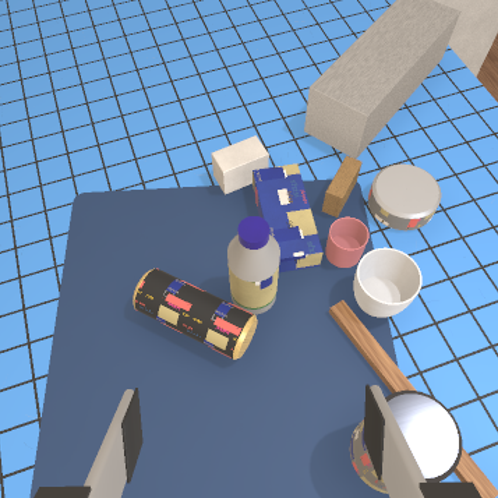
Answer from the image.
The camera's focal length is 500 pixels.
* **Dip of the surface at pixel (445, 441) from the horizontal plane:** 0 deg
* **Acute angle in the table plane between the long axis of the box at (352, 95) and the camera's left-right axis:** 52 deg
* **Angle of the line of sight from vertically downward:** 30 deg
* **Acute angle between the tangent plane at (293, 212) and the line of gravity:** 90 deg
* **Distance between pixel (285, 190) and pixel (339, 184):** 3 inches
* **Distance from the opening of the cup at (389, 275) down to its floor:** 2 inches
